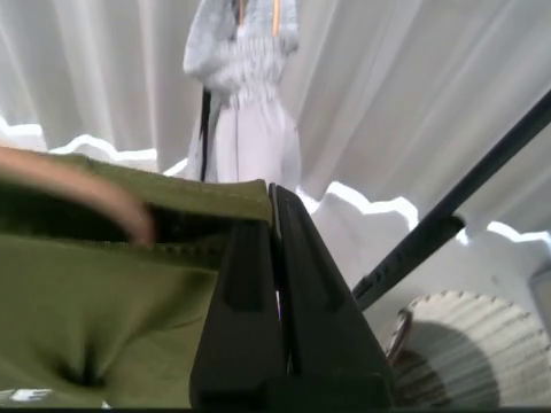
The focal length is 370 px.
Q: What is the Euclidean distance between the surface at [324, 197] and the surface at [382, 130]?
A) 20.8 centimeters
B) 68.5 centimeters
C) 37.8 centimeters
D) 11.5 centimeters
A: C) 37.8 centimeters
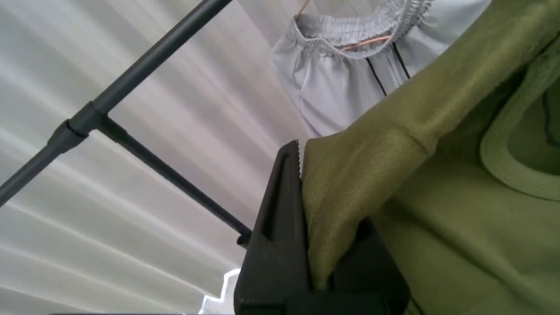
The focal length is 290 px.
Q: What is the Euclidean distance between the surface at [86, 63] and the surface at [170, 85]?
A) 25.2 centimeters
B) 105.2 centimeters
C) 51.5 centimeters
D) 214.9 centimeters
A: A) 25.2 centimeters
